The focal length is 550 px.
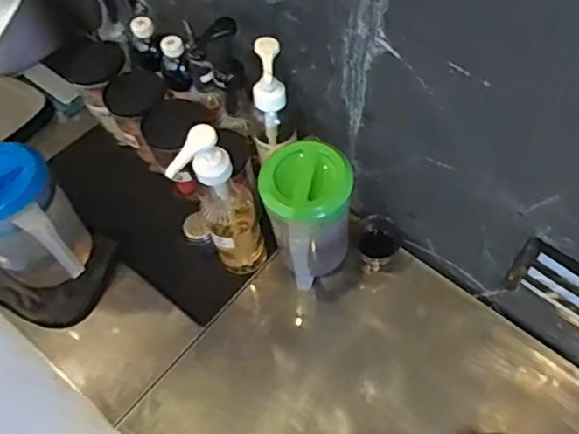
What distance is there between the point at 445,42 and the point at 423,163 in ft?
0.755

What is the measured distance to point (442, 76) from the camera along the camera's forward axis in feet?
1.844

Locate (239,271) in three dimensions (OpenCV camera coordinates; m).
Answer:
(-0.072, 0.080, 0.952)

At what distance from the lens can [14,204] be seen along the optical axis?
31.51 inches

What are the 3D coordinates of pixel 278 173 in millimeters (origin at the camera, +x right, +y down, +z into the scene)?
(-10, -64, 771)

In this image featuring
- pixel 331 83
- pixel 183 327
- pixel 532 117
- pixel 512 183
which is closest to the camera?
pixel 532 117

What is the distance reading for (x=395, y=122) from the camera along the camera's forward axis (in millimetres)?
701

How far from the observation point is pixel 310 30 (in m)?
0.690

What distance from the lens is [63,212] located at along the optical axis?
95.1 centimetres

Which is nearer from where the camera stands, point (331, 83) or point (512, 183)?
point (512, 183)

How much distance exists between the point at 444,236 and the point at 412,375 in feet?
0.702

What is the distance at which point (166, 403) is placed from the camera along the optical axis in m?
0.872

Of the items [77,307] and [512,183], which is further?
[77,307]

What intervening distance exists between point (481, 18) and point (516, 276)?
1.380 feet

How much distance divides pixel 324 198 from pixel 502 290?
0.326 metres

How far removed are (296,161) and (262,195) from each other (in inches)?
2.52

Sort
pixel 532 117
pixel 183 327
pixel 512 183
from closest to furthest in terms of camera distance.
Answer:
pixel 532 117
pixel 512 183
pixel 183 327

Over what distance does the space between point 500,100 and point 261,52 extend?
322mm

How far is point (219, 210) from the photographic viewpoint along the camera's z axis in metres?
0.803

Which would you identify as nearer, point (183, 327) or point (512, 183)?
point (512, 183)

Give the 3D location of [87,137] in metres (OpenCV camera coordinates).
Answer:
(-0.367, -0.161, 1.121)

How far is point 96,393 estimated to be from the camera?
0.911 m

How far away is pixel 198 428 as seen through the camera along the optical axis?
0.865 m
